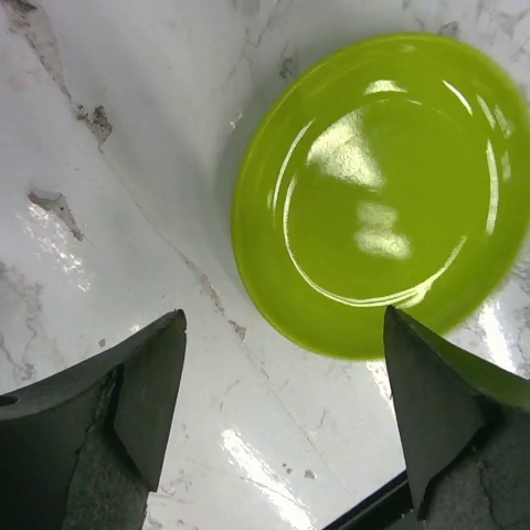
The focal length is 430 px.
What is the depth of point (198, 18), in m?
0.166
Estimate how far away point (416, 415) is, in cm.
11.2
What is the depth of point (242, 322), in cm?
21.3
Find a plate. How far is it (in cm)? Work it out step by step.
Location: (387, 187)
Edge pixels: (273, 324), (498, 66)
Size in the image = sqrt((498 - 273)^2 + (324 - 66)^2) = 342 px
Physical size ≈ 15.1 cm
Depth = focal length * physical size / size in the image = 430 * 15.1 / 342 = 19.0 cm
